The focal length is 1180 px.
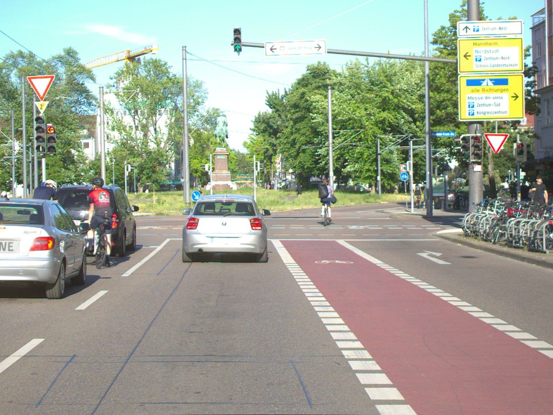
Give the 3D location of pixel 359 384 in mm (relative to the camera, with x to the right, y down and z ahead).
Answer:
(672, 1412, 9552)

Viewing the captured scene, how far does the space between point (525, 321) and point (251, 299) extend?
13.7 feet

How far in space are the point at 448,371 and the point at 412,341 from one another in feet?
6.38

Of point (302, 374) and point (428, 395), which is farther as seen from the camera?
point (302, 374)

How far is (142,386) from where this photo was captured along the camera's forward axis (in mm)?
9224

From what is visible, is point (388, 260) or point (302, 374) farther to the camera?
point (388, 260)

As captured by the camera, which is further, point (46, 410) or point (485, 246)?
point (485, 246)

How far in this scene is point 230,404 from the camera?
856 cm

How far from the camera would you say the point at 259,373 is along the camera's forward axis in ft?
32.4

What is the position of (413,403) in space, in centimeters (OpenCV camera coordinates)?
(100, 142, 865)

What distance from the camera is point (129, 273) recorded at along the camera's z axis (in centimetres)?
2162

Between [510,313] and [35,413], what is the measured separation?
823cm

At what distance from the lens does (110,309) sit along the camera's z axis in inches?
602

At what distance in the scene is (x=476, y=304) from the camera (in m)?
16.1

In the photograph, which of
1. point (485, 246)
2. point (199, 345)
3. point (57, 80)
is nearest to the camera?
point (199, 345)

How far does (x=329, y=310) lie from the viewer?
50.0 feet

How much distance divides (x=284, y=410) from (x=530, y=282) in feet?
42.1

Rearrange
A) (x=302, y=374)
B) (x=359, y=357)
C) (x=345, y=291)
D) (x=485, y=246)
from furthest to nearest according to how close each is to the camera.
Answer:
(x=485, y=246), (x=345, y=291), (x=359, y=357), (x=302, y=374)

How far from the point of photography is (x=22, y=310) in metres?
15.1

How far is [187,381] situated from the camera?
9455mm

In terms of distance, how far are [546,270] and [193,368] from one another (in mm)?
14362

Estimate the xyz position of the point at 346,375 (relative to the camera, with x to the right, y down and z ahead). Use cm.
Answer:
(58, 139, 990)

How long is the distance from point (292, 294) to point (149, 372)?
304 inches
